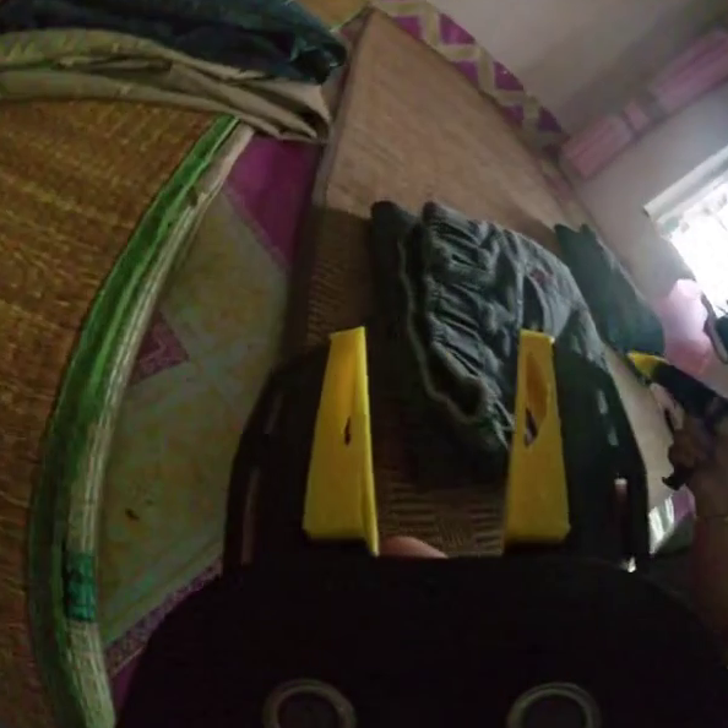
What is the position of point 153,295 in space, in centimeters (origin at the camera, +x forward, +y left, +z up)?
(18.7, 12.7, 3.6)

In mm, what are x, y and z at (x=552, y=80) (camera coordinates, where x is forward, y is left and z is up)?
(1159, -861, 1415)

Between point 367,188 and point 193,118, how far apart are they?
0.632 feet

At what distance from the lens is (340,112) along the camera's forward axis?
0.386 m

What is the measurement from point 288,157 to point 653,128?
186.0 centimetres

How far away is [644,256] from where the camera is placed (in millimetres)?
1148

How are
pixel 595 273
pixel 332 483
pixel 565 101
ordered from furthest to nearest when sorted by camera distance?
1. pixel 565 101
2. pixel 595 273
3. pixel 332 483

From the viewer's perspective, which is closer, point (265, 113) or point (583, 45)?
point (265, 113)

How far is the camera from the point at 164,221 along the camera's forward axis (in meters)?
0.195

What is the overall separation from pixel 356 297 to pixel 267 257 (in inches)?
2.96

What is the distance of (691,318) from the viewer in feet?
2.590

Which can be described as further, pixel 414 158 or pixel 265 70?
pixel 414 158

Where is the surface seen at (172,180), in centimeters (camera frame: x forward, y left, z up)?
(20.6, 14.1, 12.0)

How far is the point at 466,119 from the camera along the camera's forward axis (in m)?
0.769

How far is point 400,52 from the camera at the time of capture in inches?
30.30

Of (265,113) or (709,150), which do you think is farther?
(709,150)

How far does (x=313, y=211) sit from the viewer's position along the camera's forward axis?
29.1 cm

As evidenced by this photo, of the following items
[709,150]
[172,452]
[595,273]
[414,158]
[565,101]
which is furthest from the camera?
[565,101]

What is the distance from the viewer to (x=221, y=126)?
0.809 ft

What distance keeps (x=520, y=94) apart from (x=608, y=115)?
18.83 inches

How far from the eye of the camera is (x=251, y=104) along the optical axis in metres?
0.263

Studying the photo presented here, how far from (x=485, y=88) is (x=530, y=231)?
1.266 m

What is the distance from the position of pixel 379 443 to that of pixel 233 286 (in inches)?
5.68
